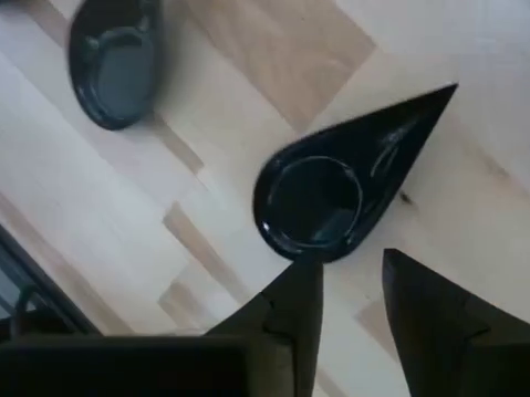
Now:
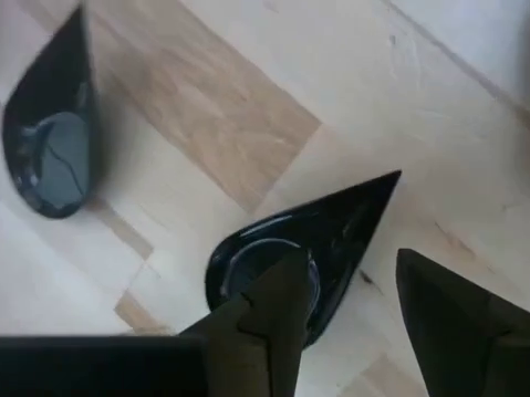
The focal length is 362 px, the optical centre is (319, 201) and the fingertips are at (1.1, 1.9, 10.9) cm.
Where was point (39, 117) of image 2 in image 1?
[102, 29]
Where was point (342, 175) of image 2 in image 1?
[393, 93]
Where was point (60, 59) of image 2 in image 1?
out of view
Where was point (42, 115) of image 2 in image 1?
[105, 27]
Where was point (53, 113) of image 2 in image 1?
[116, 26]
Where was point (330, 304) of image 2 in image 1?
[368, 222]
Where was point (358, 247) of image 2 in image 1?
[401, 167]
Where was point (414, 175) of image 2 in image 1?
[463, 98]
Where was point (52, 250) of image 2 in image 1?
[106, 162]
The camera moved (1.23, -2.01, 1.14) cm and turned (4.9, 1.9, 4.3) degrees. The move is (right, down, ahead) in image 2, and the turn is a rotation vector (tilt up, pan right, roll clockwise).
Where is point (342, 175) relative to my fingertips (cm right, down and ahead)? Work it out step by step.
In image 1: (393, 93)
Lens distortion: small
Corrected for the turn = (393, 93) rotated by (-4.9, -1.9, -4.3) degrees = (372, 122)
Parallax in y = 122 - 175 = -53 px
Pixels from centre = 122 - 201 = -79 px
Depth = (focal length × move down - pixels from centre × move ahead) / parallax = (362 × (-2.01) - (-79) × 1.14) / (-53) = (-727.62 - (-90.06)) / (-53) = -637.56 / (-53) = 12.0 cm
Right of the camera = (x - centre x) × depth / focal length = (342 - 319) × 12.0 / 362 = 0.8 cm
Down from the camera = (y - centre y) × depth / focal length = (175 - 201) × 12.0 / 362 = -0.9 cm
From the fingertips = (right, down, depth) - fingertips = (0.8, -0.9, 12.0) - (1.1, 1.9, 10.9) = (-0.3, -2.8, 1.1) cm
Between the fingers? no
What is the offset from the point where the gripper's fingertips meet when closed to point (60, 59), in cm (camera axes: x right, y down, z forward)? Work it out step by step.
In image 1: out of view, so can't triangulate
Estimated depth ≈ 13.8 cm
Right of the camera ≈ -10.0 cm
Down from the camera ≈ -5.5 cm
From the fingertips = (right, down, depth) - fingertips = (-10.0, -5.5, 13.8) - (1.1, 1.9, 10.9) = (-11.1, -7.4, 2.9) cm
Between the fingers? no
